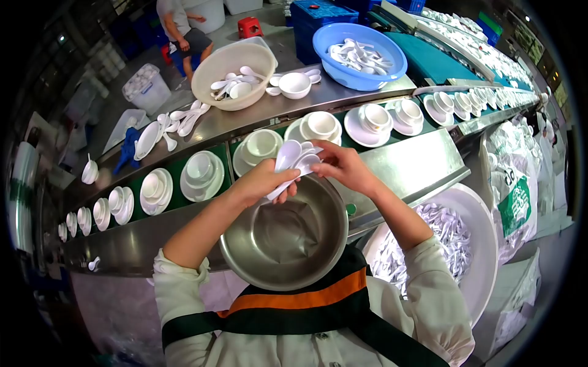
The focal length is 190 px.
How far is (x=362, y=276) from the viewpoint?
245mm

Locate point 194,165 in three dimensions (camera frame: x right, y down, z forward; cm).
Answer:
(-28.3, -2.4, 49.7)

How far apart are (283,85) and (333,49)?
0.269 metres

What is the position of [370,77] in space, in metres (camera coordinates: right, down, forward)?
(0.258, -0.314, 0.523)

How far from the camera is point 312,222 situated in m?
0.435

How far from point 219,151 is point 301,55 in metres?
1.785

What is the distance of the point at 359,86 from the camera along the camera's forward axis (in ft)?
1.839

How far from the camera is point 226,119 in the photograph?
57.0 centimetres

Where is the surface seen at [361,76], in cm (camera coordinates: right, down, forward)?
(22.2, -30.9, 51.8)

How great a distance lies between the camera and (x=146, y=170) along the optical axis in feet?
1.812

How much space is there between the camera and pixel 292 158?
0.329 meters

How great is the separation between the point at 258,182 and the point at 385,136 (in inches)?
17.16

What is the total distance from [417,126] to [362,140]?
23.1 cm

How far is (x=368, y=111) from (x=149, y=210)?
0.759m

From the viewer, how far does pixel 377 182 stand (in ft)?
1.016

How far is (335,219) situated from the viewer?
0.358 meters

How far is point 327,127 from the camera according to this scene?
0.543 metres

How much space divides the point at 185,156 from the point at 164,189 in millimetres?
134
